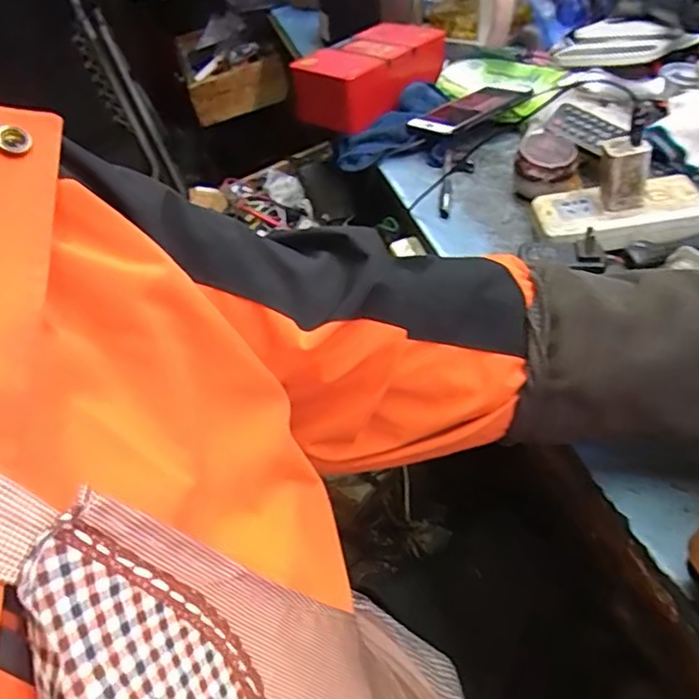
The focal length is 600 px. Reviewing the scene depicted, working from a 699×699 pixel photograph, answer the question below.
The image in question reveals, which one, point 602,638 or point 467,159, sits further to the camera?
point 602,638

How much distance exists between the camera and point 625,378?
0.33 m

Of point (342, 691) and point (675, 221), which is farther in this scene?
point (675, 221)

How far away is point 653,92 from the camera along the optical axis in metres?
0.75

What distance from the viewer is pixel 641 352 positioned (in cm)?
32.7

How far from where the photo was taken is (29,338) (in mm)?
169

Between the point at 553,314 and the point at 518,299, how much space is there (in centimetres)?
2.1

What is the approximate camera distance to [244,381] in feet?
0.86

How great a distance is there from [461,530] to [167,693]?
3.615 feet

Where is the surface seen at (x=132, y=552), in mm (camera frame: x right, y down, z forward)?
(-64, 60, 175)

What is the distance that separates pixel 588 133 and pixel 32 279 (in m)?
0.66

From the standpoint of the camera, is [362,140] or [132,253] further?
[362,140]

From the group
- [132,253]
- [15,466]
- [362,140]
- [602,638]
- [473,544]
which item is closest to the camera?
[15,466]

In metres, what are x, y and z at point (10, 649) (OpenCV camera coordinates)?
(-0.082, 0.073, 0.144)

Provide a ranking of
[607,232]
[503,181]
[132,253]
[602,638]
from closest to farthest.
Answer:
[132,253] → [607,232] → [503,181] → [602,638]

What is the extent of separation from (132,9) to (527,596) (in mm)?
1870

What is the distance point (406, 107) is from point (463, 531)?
2.652ft

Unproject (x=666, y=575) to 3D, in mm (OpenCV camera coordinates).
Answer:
(190, 136, 358)

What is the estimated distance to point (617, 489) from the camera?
1.313 ft

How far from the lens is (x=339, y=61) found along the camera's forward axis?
2.738 ft

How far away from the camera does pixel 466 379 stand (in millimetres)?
329

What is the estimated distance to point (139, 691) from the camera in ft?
0.53

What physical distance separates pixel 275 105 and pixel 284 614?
1374mm
